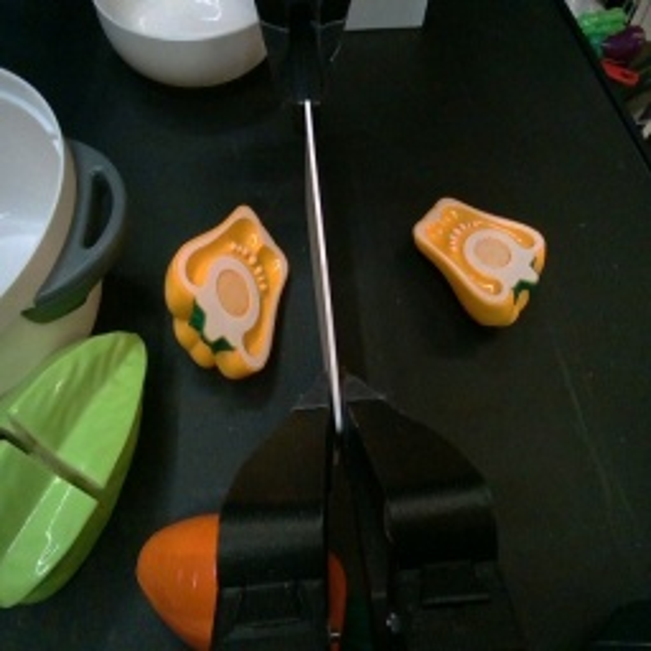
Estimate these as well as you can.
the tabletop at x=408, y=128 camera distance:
267 mm
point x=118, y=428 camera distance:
140 mm
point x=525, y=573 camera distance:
161 mm
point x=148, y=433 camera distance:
171 mm
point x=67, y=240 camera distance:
142 mm
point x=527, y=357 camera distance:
203 mm
